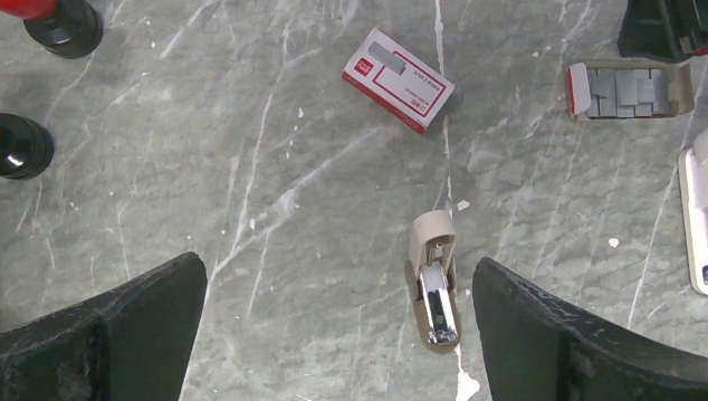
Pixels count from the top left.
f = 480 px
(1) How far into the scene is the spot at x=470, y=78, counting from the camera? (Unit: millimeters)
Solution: Looks like 343 millimeters.
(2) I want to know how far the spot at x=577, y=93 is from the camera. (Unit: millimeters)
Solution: 330 millimeters from the camera.
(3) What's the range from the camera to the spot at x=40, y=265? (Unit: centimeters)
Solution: 31.7 centimeters or so.
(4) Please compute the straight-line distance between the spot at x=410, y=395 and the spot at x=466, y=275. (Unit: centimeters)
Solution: About 9.0 centimeters apart.
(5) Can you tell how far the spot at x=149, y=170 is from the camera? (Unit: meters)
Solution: It's 0.326 meters away.
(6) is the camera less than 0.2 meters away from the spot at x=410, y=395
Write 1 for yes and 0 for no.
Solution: 0
